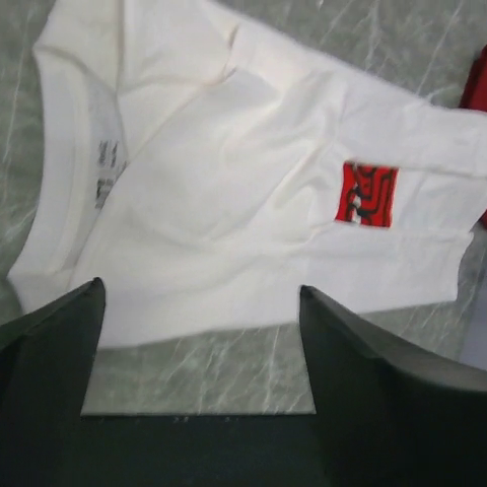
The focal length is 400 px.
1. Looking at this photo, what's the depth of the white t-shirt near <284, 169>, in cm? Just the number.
38.0
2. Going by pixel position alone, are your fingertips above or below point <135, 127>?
below
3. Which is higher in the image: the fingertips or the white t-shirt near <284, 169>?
the white t-shirt near <284, 169>
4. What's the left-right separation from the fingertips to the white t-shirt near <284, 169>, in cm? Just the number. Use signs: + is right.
6.8
